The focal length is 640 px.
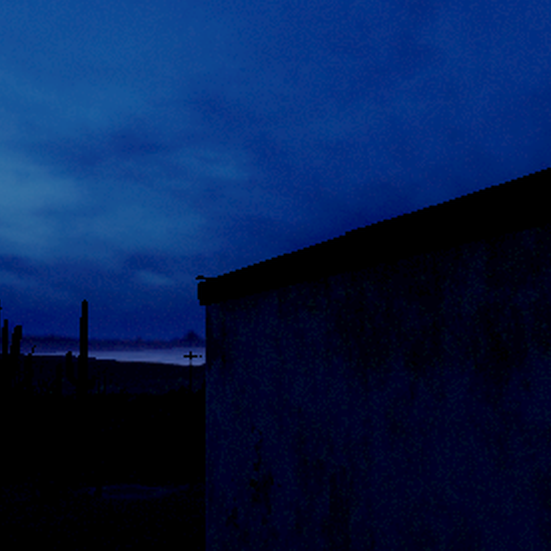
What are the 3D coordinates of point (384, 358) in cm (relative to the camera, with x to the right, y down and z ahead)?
(77, 58, 440)

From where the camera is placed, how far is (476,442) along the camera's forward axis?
11.9 feet

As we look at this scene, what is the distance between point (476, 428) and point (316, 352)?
177 cm

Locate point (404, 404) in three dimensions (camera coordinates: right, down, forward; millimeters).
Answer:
(868, 853, 4186)

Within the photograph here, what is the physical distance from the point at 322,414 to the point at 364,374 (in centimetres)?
65

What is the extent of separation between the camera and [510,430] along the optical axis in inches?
134

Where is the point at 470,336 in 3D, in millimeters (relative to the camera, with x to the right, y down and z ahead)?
(1157, 360, 3703)

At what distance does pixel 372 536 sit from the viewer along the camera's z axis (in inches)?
173

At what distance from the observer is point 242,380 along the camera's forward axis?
6.35 metres

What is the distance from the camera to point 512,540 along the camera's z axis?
11.0 feet

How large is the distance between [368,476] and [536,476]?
1465 millimetres

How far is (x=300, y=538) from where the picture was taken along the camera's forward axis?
5.23 m

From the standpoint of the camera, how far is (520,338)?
338cm

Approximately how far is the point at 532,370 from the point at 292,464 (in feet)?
8.73

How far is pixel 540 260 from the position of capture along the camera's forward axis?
10.8 ft

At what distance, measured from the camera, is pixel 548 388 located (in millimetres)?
3211

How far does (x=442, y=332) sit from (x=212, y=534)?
4.09m
